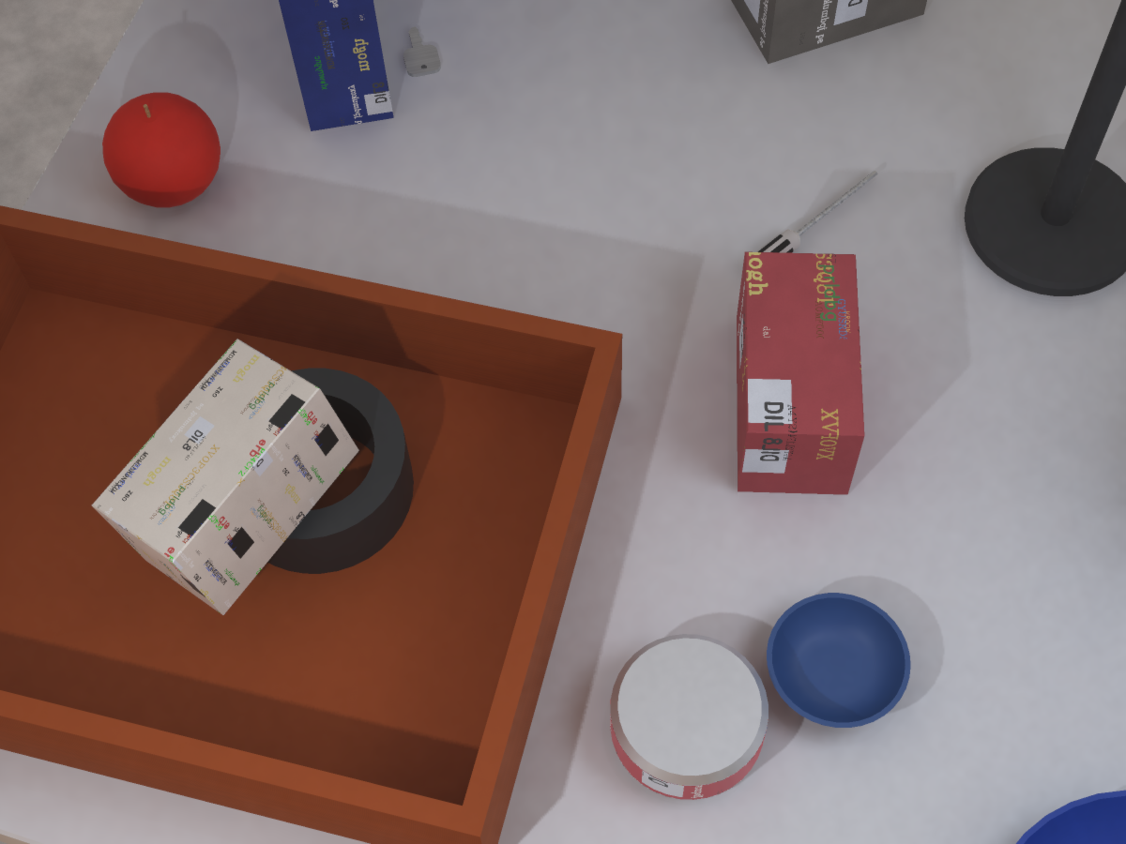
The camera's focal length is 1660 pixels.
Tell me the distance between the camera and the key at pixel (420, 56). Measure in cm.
115.5 cm

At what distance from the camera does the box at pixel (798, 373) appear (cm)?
94.2 cm

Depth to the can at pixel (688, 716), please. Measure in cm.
88.7 cm

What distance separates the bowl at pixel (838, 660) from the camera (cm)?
93.3 cm

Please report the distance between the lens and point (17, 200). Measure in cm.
196.0 cm

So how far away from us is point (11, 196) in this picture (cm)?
196.3 cm

